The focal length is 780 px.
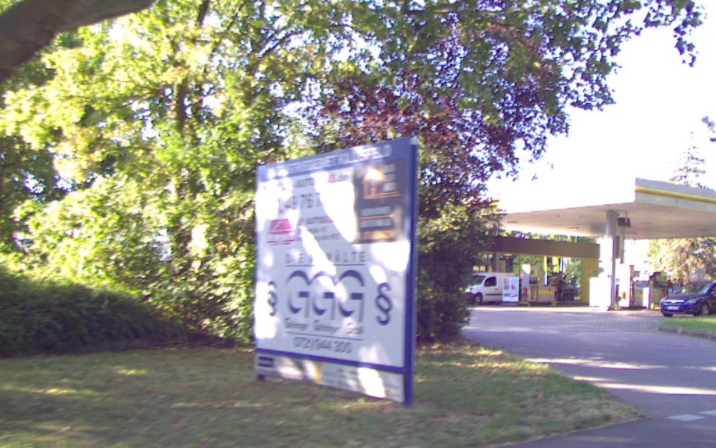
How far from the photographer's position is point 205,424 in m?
7.48

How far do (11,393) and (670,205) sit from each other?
36.9 m

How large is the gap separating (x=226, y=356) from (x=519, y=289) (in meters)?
30.3

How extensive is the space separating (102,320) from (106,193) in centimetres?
314

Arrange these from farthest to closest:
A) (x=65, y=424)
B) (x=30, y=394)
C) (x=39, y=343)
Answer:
(x=39, y=343) → (x=30, y=394) → (x=65, y=424)

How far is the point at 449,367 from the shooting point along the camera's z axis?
39.3 feet

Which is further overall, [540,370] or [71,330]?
[71,330]

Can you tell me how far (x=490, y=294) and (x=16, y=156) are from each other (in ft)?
85.0

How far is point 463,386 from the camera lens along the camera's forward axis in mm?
9934

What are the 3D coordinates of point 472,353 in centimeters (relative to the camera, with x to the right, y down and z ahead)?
(208, 227, 1395)

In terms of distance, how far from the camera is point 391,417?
25.5 feet

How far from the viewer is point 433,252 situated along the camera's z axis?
17.0 m

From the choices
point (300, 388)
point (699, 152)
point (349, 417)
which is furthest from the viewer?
point (699, 152)

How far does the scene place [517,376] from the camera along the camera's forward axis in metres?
11.0

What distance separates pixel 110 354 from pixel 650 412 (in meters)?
9.28

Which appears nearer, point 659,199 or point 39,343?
point 39,343

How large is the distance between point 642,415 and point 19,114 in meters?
14.0

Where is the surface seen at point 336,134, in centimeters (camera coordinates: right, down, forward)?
(-44, -176, 1630)

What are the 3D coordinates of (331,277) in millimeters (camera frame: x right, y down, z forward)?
(-321, 629, 9500)

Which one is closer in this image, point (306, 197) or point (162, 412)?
point (162, 412)

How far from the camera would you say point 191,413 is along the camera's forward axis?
26.3ft

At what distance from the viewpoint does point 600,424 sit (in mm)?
7977

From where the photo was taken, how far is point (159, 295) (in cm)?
1582
